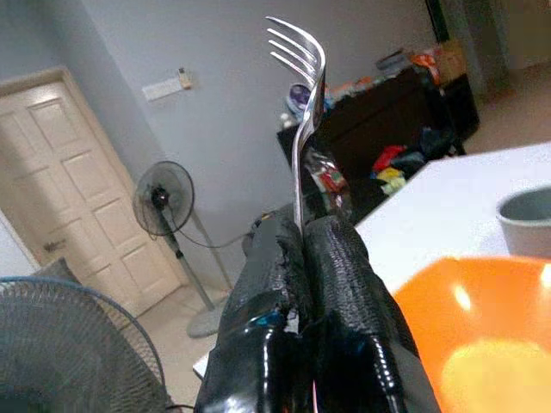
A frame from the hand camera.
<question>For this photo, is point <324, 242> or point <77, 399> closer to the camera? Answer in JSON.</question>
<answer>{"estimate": "point <324, 242>"}</answer>
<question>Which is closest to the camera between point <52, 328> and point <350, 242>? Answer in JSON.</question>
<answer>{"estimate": "point <350, 242>"}</answer>
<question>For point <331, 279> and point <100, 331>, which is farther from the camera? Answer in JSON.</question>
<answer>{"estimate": "point <100, 331>"}</answer>
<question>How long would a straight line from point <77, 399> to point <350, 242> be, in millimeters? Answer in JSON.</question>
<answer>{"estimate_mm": 627}</answer>
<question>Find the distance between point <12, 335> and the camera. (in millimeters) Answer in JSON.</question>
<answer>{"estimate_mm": 514}</answer>
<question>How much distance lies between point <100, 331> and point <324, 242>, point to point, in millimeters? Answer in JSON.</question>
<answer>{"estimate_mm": 612}</answer>
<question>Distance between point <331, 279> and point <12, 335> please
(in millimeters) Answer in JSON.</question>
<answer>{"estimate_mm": 627}</answer>
